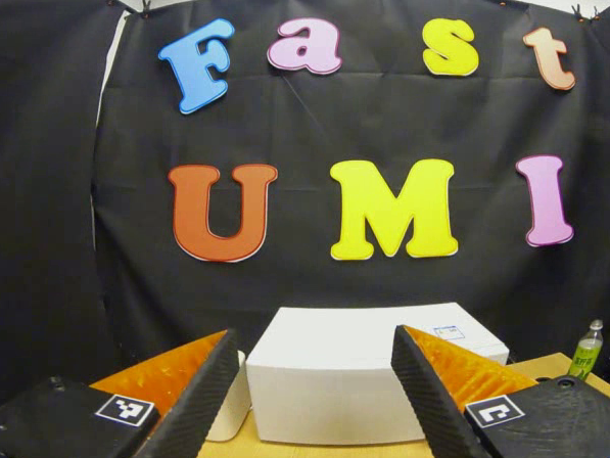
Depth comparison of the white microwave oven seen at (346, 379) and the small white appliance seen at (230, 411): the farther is the small white appliance.
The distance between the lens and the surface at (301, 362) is 42.8 centimetres.
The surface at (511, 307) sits 76.0 centimetres from the camera.
